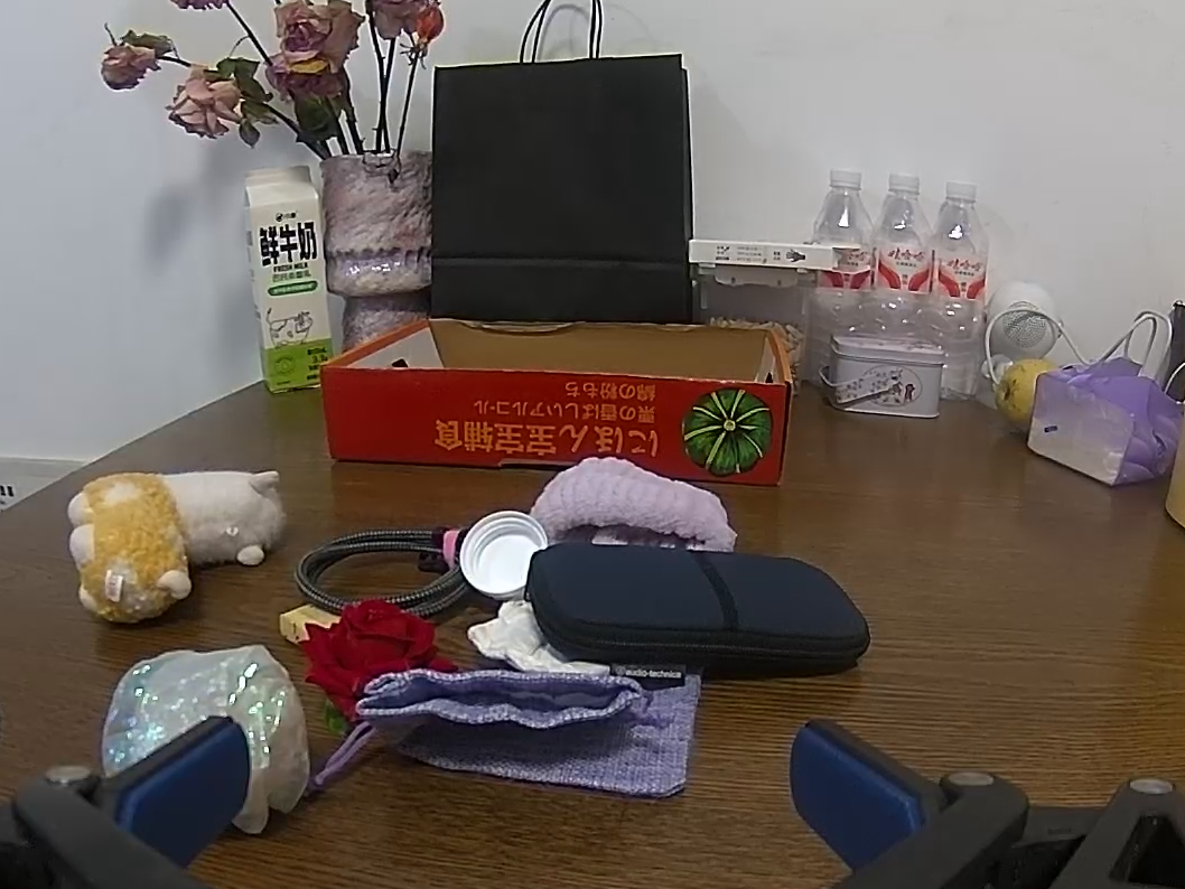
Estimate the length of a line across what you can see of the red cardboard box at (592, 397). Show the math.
Real size ~ 32.4 cm
Edge pixels: (322, 384), (787, 407)
Apparent size = sqrt((787 - 322)**2 + (407 - 384)**2) = 466 px
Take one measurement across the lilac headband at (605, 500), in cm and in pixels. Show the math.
Real size ~ 9.2 cm
Edge pixels: (538, 497), (724, 508)
Apparent size = sqrt((724 - 538)**2 + (508 - 497)**2) = 186 px
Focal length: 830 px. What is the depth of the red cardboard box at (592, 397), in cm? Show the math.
Depth = focal length * real size / apparent size = 830 * 32.4 / 466 = 57.7 cm
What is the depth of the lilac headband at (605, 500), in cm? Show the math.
Depth = focal length * real size / apparent size = 830 * 9.2 / 186 = 41.1 cm
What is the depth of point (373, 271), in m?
0.810
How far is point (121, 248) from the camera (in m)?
1.017
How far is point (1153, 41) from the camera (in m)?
0.592
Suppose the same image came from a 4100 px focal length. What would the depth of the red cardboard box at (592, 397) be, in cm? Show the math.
Depth = focal length * real size / apparent size = 4100 * 32.4 / 466 = 285.1 cm
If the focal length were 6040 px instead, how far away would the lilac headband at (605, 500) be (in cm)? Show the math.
Depth = focal length * real size / apparent size = 6040 * 9.2 / 186 = 298.8 cm
